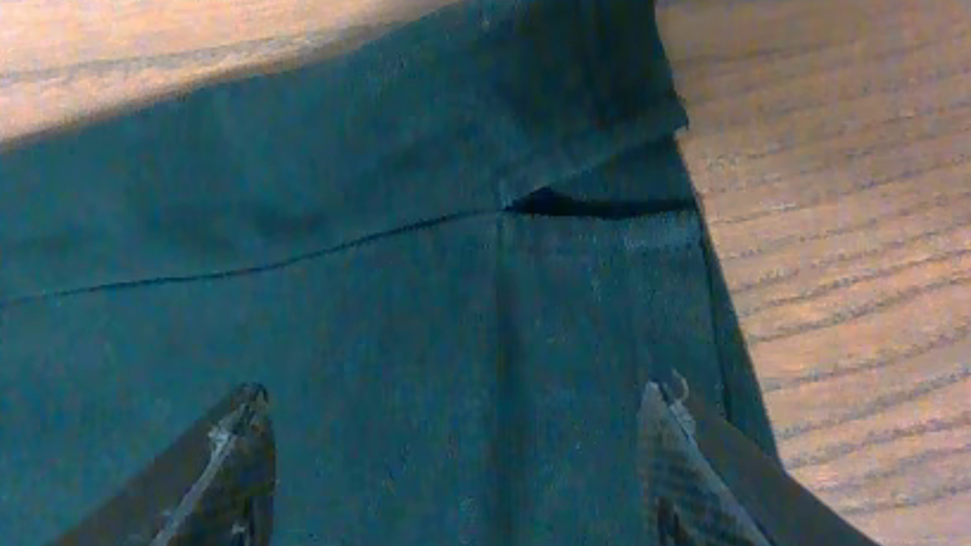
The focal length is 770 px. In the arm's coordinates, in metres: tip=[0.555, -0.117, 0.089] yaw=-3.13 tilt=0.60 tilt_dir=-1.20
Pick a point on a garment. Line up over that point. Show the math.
Garment: pixel (381, 231)
Where the gripper would land: (545, 354)
Offset right in the image ≈ -0.042 m
Offset up in the image ≈ 0.029 m
Image right, in the arm's axes = (cos(yaw), sin(yaw)) = (cos(-3.13), sin(-3.13)) = (-1.000, -0.012)
Image up, in the arm's axes = (-sin(yaw), cos(yaw)) = (0.012, -1.000)
Move = offset right * image right + offset up * image up = -0.042 * (-1.000, -0.012) + 0.029 * (0.012, -1.000) = (0.042, -0.028) m
Target = tip + move = (0.555, -0.117) + (0.042, -0.028) = (0.597, -0.145) m
Distance to move = sqrt(0.042^2 + (-0.028)^2) = 0.050 m
Lined up already (within 0.02 m)? 0.050 >= 0.02, so no
